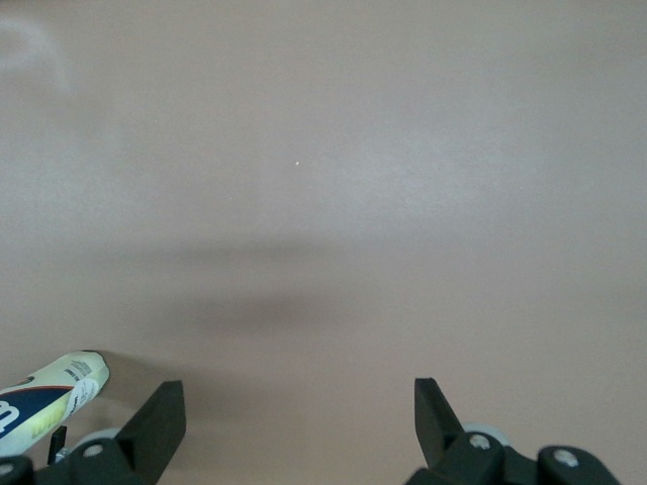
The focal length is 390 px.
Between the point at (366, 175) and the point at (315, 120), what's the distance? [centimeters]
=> 10
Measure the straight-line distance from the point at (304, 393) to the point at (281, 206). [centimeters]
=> 28
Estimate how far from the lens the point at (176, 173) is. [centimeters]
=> 55
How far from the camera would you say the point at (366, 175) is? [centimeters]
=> 55
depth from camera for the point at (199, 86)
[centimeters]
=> 54
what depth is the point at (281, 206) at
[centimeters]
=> 55
